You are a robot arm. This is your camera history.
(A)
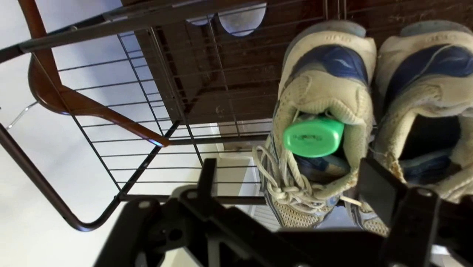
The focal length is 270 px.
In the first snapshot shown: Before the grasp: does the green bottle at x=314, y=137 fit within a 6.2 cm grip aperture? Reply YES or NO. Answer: YES.
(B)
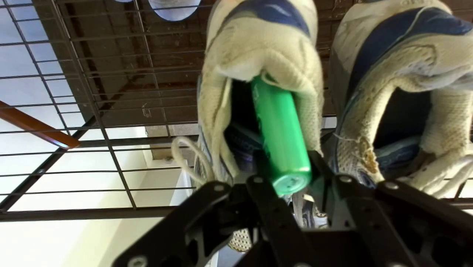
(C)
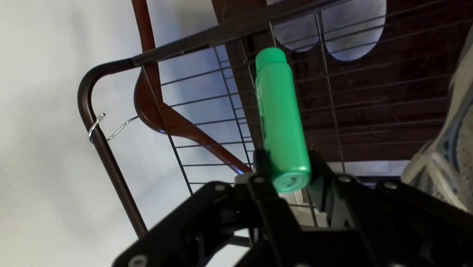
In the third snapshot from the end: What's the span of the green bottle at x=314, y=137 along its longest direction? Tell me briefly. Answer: The estimate for the length of the green bottle at x=314, y=137 is 4.1 cm.
